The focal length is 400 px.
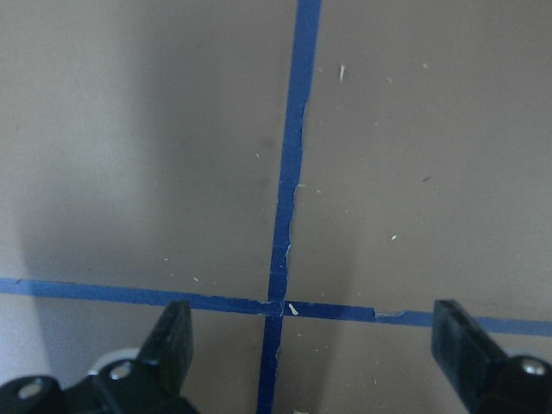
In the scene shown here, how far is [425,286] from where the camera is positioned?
216mm

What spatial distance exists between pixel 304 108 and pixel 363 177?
44 mm

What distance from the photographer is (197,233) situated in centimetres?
20.7

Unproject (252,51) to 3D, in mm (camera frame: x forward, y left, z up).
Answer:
(175, 13, 67)

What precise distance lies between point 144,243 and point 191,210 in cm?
3.3

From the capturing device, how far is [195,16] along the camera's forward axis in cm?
17.0

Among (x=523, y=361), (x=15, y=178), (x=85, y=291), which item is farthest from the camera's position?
(x=85, y=291)

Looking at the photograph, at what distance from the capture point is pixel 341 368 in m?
0.237

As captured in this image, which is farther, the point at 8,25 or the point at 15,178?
the point at 15,178

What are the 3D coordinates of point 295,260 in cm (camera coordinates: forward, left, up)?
(21.2, -0.7, -2.9)

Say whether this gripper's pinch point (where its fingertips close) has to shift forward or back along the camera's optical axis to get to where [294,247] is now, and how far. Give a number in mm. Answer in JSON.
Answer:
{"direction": "forward", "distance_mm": 50}

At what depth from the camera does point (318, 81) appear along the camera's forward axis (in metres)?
0.179

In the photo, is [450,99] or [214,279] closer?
[450,99]

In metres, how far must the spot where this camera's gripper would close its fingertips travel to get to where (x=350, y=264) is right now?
0.059

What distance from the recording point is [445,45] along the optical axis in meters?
0.173

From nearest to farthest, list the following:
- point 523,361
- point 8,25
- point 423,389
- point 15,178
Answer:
point 523,361 < point 8,25 < point 15,178 < point 423,389

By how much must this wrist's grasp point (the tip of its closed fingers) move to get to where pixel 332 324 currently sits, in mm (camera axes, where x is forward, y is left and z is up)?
(67, -16, -28)

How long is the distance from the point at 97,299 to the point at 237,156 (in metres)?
0.115

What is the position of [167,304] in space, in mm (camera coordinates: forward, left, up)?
(223, 64, -54)

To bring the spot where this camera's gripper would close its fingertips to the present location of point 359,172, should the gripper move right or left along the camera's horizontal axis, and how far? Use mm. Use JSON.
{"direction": "right", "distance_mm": 25}

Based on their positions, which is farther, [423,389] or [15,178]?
[423,389]

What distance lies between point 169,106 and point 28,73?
0.064 metres

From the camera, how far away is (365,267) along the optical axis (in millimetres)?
213

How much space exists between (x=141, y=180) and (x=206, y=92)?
2.15 inches

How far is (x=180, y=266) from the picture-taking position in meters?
0.214

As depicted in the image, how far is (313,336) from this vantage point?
0.229 m

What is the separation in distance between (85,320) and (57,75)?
133 mm
